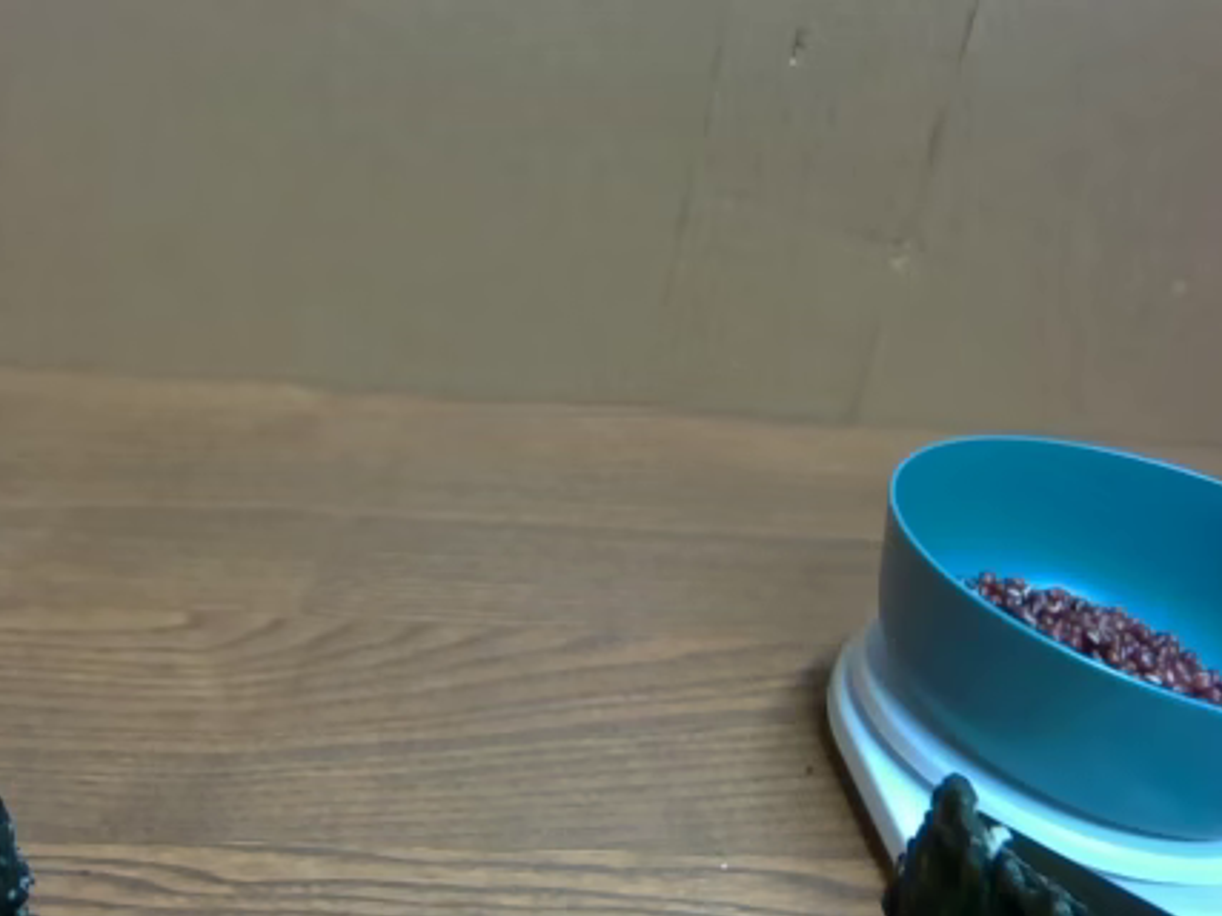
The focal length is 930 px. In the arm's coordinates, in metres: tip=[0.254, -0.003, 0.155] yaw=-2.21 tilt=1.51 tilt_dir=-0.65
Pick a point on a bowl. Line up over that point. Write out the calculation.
Bowl: at (1074, 728)
Spot straight below the gripper: below the image
Offset right in the image ≈ 0.177 m
Offset up in the image ≈ 0.129 m
Image right, in the arm's axes = (cos(yaw), sin(yaw)) = (cos(-2.21), sin(-2.21)) = (-0.597, -0.803)
Image up, in the arm's axes = (-sin(yaw), cos(yaw)) = (0.803, -0.597)
Move = offset right × image right + offset up × image up = 0.177 × (-0.597, -0.803) + 0.129 × (0.803, -0.597) = (-0.002, -0.219) m
Target = tip + move = (0.254, -0.003) + (-0.002, -0.219) = (0.252, -0.222) m
Distance to move = √((-0.002)² + (-0.219)²) = 0.219 m
Lined up before moving (within 0.02 m)? 0.219 ≥ 0.02, so no
